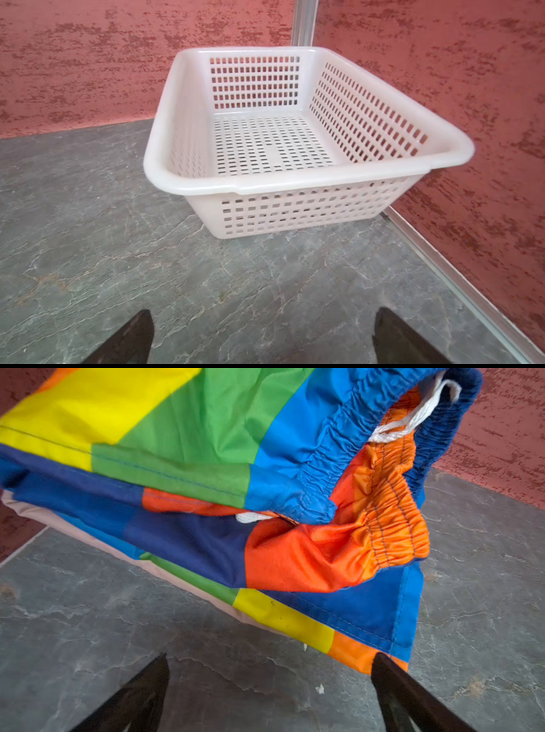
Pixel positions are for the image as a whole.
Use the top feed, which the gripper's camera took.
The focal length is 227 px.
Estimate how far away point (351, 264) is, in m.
0.225
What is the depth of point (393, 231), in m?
0.256
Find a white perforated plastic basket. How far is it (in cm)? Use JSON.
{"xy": [289, 182], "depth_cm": 14.5}
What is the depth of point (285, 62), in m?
0.409
